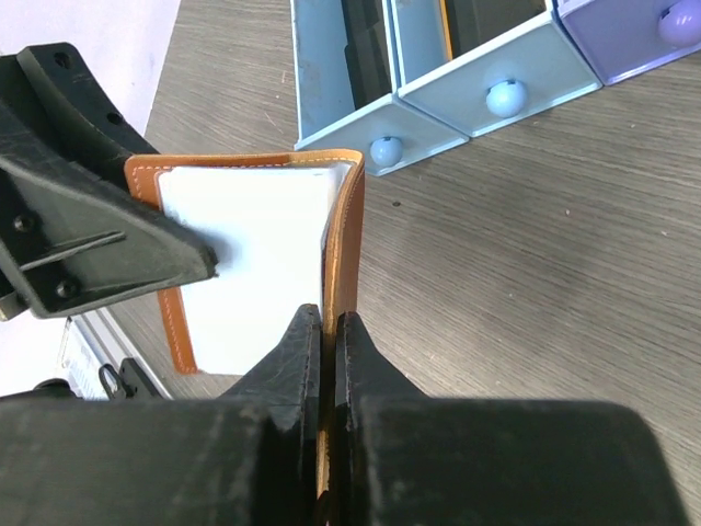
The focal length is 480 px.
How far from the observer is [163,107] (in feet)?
1.83

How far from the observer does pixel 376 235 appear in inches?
13.02

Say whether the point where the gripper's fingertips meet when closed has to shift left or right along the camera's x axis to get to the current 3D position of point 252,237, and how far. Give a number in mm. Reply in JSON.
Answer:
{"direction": "left", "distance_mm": 26}

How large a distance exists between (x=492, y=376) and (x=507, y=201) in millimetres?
99

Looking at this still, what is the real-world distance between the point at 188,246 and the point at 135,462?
0.13 meters

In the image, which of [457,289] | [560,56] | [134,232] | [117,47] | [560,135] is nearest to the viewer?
[134,232]

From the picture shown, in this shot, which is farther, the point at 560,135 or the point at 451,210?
the point at 451,210

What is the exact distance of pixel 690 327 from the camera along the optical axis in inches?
8.25

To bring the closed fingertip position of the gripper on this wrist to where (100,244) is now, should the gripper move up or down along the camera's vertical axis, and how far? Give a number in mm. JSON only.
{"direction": "up", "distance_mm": 24}

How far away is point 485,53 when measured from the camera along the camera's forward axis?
0.665 feet

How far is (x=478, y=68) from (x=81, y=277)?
190mm

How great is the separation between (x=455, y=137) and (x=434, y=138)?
0.01m

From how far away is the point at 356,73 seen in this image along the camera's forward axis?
0.32 metres

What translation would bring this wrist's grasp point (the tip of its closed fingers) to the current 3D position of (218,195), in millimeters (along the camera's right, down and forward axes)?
(-37, -39, 3)

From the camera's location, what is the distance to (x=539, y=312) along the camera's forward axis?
0.25 meters

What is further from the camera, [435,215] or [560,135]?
[435,215]

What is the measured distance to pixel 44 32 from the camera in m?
0.53

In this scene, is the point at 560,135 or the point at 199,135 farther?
the point at 199,135

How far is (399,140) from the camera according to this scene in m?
0.28

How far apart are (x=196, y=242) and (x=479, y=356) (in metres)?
0.18

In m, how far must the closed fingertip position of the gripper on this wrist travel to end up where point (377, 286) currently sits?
0.18

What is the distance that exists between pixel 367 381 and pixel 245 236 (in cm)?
8.5

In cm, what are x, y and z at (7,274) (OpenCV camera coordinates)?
(-13.2, 0.4, 17.8)

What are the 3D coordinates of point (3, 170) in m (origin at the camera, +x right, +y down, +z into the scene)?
(-0.128, -0.034, 0.171)

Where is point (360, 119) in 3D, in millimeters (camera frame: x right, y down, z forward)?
(5, -75, 249)

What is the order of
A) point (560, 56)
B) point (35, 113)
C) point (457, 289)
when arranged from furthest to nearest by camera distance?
point (457, 289)
point (560, 56)
point (35, 113)

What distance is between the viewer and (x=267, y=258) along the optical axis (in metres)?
0.16
